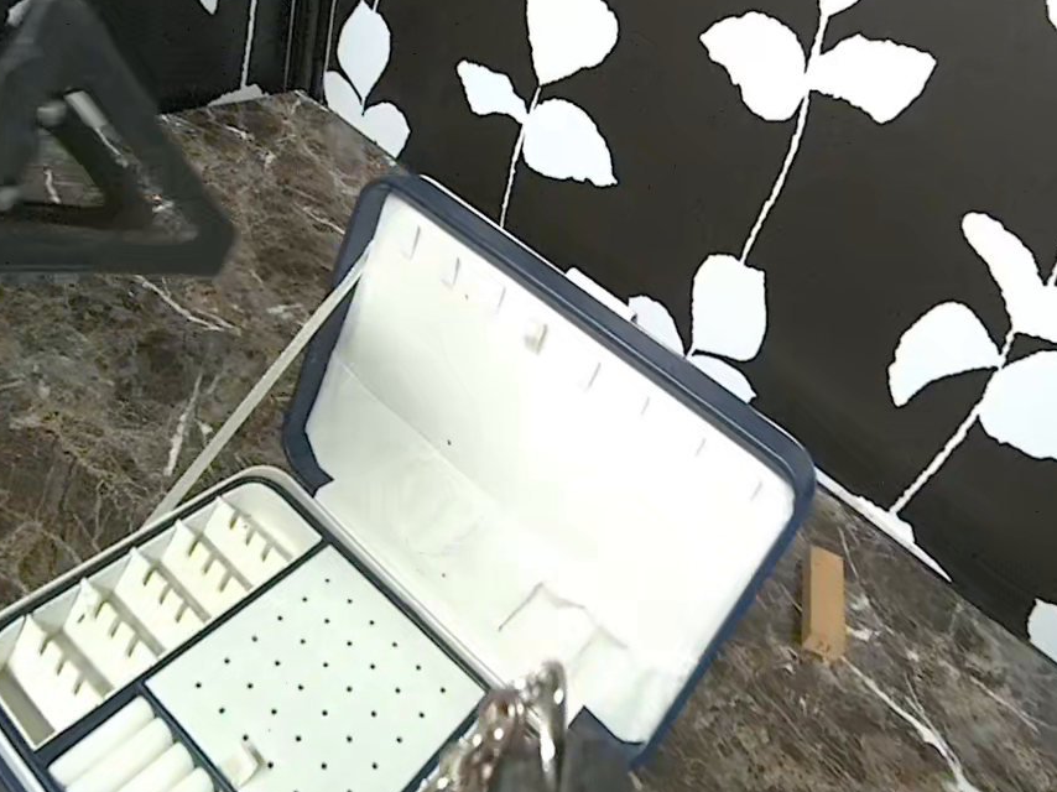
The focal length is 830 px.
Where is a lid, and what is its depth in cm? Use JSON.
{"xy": [537, 467], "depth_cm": 37.5}
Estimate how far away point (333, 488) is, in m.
0.446
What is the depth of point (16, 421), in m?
0.495
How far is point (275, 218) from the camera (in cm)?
72.5
